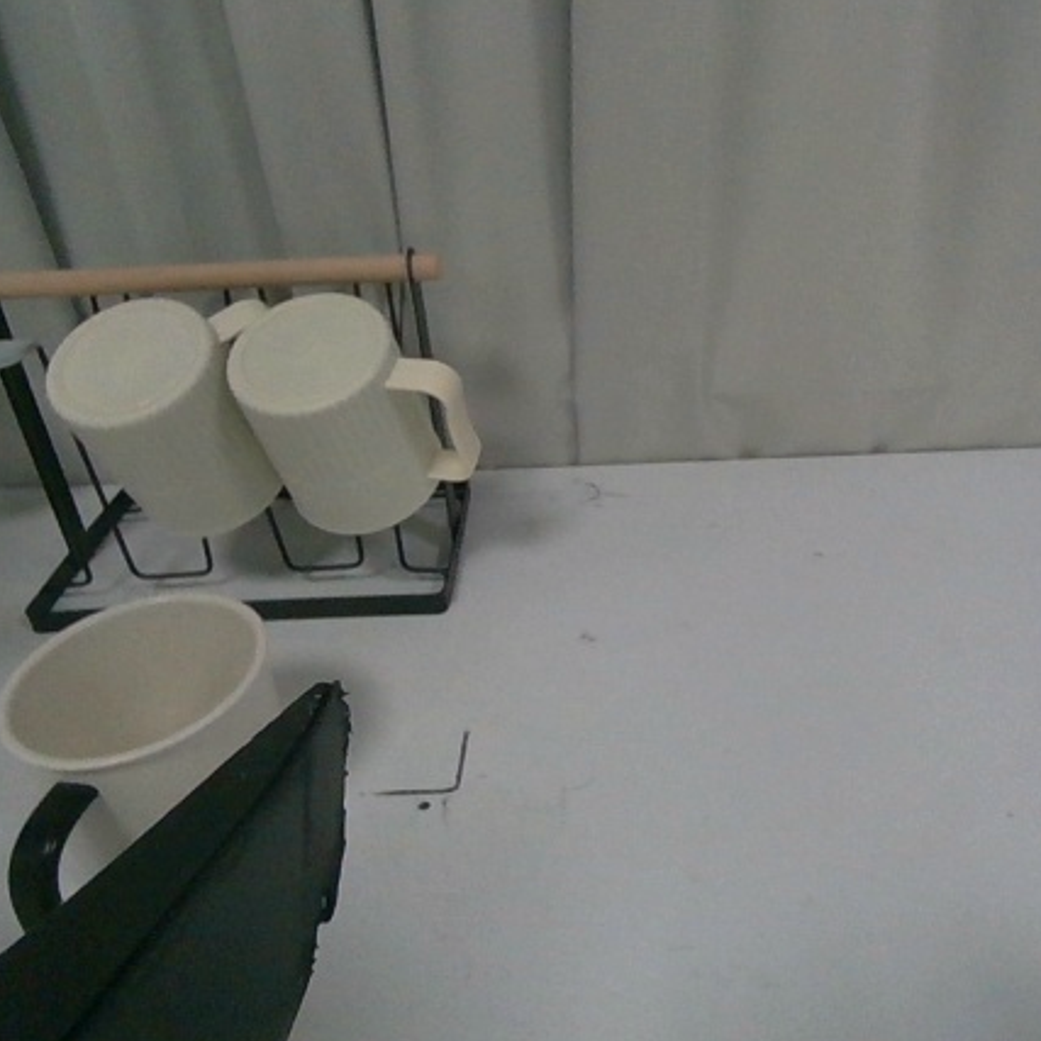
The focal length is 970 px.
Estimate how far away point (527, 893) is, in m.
0.37
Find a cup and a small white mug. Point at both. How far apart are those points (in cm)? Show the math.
Cup: pixel (323, 383), depth ≈ 42.2 cm
Small white mug: pixel (140, 386), depth ≈ 42.2 cm
Gap across the image ≈ 8.0 cm
Depth gap = 42.2 − 42.2 = 0.0 cm
Total distance = √(gap across the image² + depth gap²) = √(8.0² + 0.0²) = 8.0 cm
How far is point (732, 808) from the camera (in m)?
0.41
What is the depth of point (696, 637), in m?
0.50
